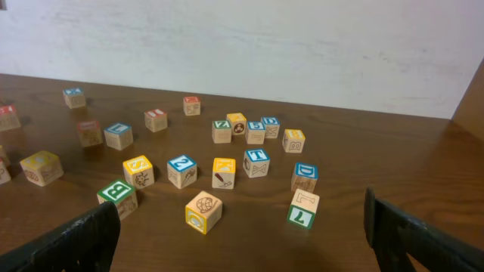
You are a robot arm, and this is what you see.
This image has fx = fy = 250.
If this shot were displayed unmirrored, unlike a selfie preview, is the wooden block located at [41, 165] on the right or left of the green block located at [299, 215]?
left

If the wooden block located at [41, 165] tows the green block located at [299, 215] behind it, which way is the pair heading in the image, left or right?
left

